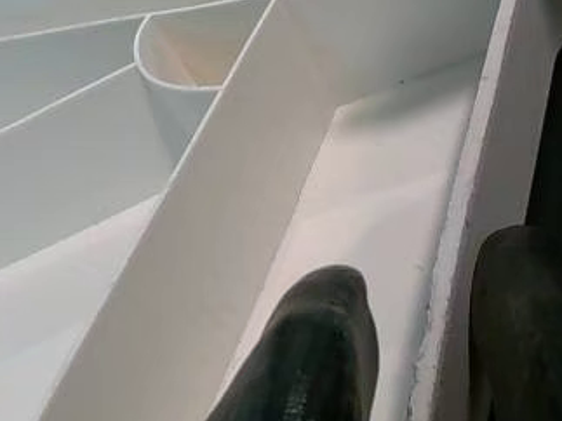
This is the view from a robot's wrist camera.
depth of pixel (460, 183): 104 mm
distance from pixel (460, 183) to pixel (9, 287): 153 mm
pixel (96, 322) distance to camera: 118 mm
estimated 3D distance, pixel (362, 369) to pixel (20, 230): 158 mm
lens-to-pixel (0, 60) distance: 233 mm
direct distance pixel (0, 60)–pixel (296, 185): 117 mm
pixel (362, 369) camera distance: 78 mm
